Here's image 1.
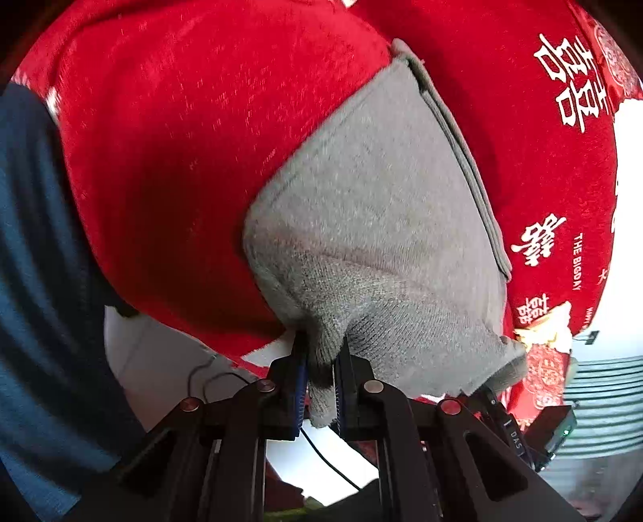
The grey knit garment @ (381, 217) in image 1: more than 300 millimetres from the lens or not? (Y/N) N
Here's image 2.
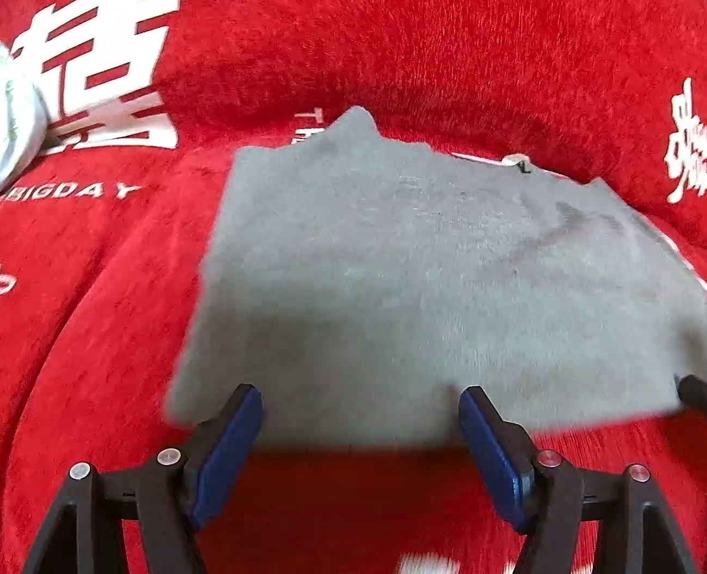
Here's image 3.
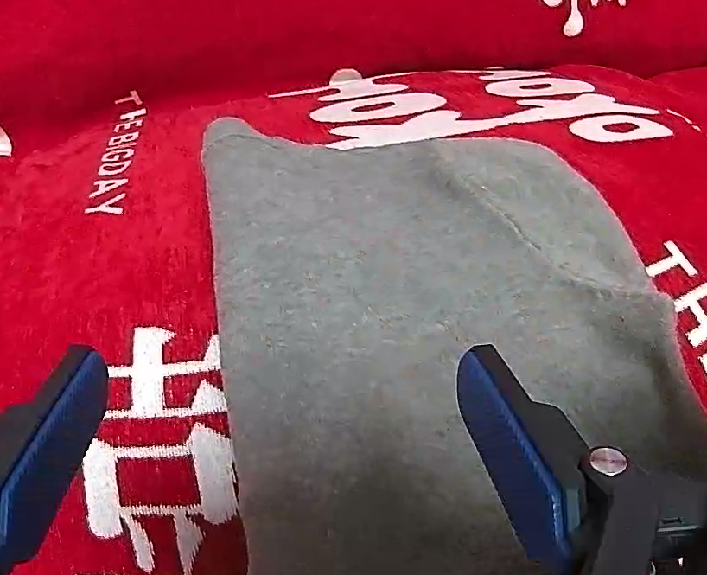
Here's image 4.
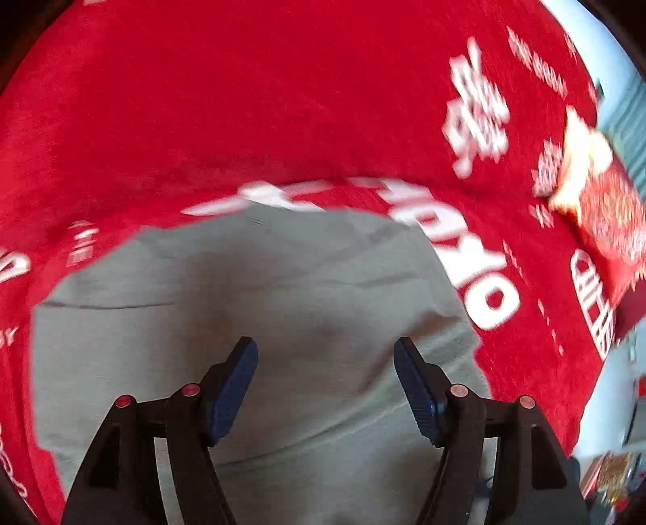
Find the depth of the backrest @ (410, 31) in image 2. 252 millimetres
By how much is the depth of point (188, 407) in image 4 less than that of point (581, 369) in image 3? 139 millimetres
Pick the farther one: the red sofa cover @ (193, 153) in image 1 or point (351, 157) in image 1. point (351, 157) in image 1
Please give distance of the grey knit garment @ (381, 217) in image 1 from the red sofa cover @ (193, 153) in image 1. 99 millimetres
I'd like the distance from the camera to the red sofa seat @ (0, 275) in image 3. 324 millimetres
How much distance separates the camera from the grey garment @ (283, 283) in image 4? 212 millimetres
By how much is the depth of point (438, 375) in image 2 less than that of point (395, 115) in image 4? 96 millimetres
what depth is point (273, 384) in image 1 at 80 millimetres
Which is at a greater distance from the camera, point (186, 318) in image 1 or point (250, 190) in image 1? point (186, 318) in image 1
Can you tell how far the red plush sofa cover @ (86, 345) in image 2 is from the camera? 144 millimetres
